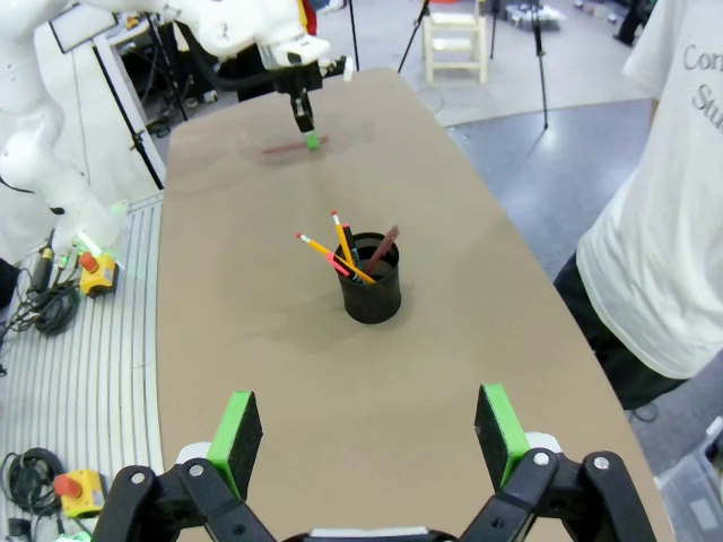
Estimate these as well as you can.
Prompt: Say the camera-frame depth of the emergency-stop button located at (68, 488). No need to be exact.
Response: Estimated at 49 centimetres.

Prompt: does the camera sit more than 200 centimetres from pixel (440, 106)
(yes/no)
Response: Yes

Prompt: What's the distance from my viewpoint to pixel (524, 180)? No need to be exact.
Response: I'd say 202 centimetres.

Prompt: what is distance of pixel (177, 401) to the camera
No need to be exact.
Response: 53 centimetres.

